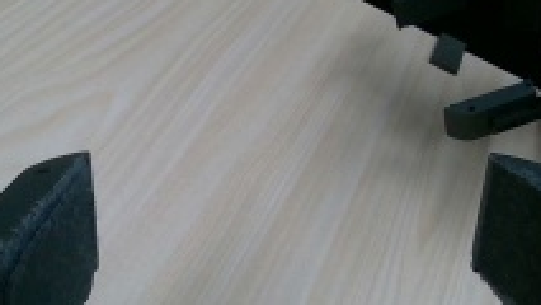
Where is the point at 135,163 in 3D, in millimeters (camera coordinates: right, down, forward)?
(-62, 5, 251)

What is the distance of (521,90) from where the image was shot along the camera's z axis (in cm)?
26.5

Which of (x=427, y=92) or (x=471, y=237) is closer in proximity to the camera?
(x=471, y=237)

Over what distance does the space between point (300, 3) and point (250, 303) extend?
0.812 feet

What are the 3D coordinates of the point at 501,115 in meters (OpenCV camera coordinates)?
(0.108, -0.017, 0.265)

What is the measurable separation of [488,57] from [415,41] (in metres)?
0.072

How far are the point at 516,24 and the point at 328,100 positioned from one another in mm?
113

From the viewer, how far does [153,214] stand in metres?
0.235

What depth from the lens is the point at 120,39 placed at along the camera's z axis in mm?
311

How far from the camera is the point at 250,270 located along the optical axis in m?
0.230

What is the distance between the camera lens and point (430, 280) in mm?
257

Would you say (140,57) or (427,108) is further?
(427,108)

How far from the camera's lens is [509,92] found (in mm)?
266

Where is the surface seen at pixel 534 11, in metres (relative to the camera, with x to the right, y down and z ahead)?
(0.144, -0.077, 0.309)

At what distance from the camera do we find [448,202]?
0.299 meters

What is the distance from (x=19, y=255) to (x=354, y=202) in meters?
0.222

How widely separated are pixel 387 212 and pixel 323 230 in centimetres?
4.0

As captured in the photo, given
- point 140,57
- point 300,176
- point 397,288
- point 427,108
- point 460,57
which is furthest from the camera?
point 460,57

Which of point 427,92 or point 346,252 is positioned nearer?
point 346,252

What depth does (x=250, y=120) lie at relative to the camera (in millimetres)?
295

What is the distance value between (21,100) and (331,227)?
0.522 ft

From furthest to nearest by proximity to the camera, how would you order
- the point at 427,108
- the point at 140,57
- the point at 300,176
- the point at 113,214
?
the point at 427,108 → the point at 140,57 → the point at 300,176 → the point at 113,214

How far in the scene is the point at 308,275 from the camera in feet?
0.780
